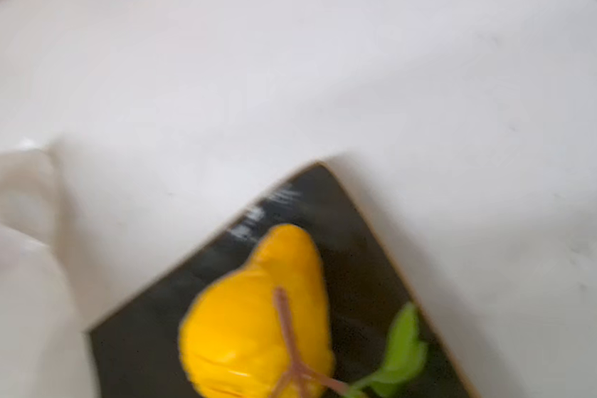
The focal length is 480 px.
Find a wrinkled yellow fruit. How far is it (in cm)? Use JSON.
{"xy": [234, 354], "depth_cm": 18.7}
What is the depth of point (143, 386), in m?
0.269
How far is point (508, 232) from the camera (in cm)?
21.7
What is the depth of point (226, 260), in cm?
26.7
